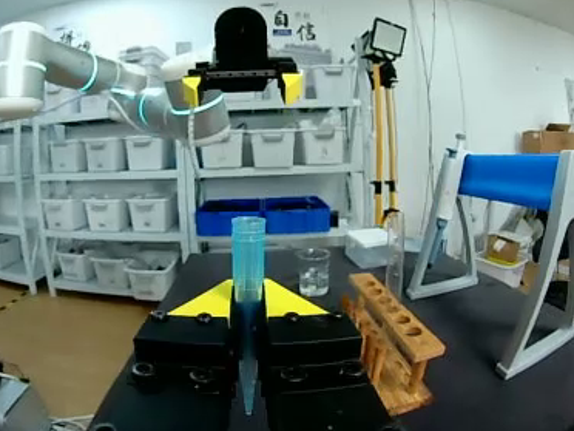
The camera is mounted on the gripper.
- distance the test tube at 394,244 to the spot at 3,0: 12 feet
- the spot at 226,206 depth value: 8 feet
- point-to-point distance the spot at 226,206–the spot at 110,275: 3 feet
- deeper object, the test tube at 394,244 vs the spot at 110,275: the spot at 110,275
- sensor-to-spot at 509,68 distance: 9 feet
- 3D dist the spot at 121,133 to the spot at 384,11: 8 feet
